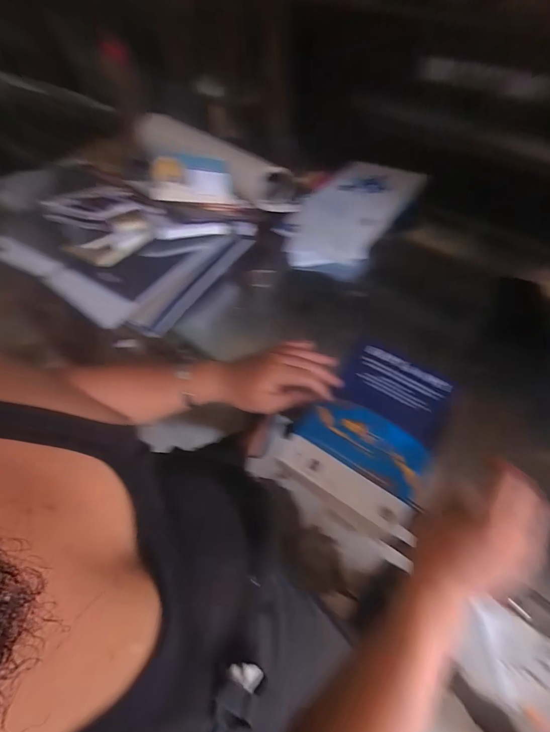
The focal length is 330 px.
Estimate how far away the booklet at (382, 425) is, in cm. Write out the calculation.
Endpoints: (294, 426), (412, 502)
True size ≈ 18.7 cm
Apparent size = √((412 - 294)² + (502 - 426)²) = 140 px
Depth = focal length · true size / apparent size = 330 · 18.7 / 140 = 44.1 cm
